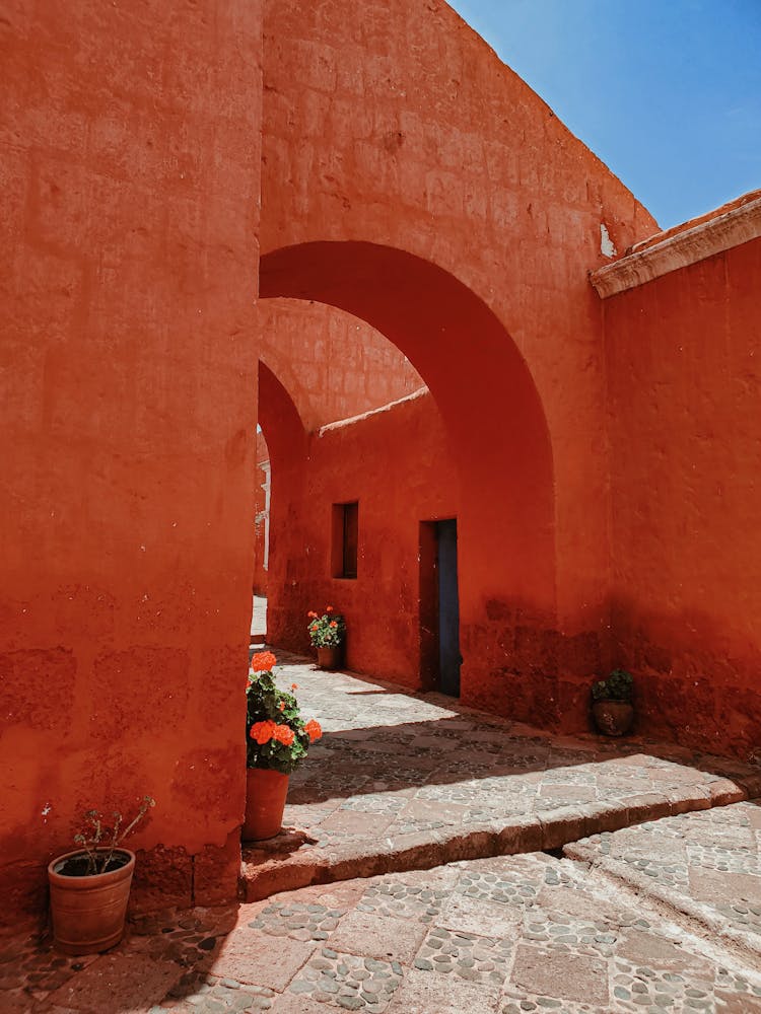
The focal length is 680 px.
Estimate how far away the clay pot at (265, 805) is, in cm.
333.4
